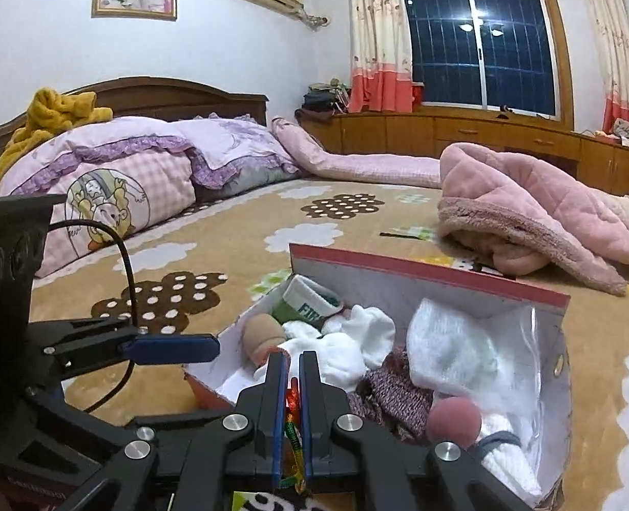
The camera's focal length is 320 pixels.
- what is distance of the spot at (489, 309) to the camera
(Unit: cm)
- 23.3 centimetres
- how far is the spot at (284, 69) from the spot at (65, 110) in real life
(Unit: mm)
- 2057 millimetres
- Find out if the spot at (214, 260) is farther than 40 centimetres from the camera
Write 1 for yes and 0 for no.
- 1
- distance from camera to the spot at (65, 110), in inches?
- 25.8 inches
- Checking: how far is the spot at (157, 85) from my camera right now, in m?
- 1.375 metres
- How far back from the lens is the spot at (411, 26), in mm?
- 2269 millimetres
